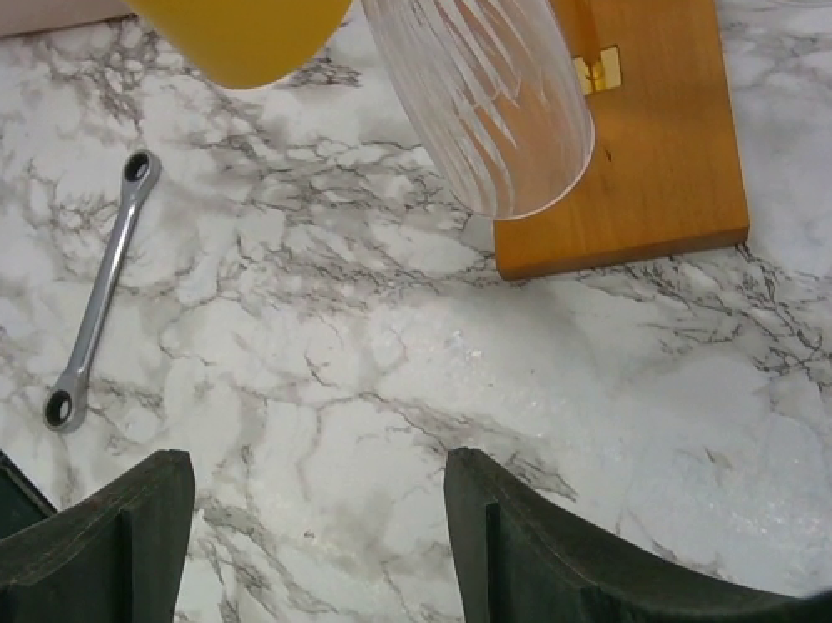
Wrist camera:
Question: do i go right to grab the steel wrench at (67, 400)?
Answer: No

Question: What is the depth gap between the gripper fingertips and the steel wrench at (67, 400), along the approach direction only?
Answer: 236 mm

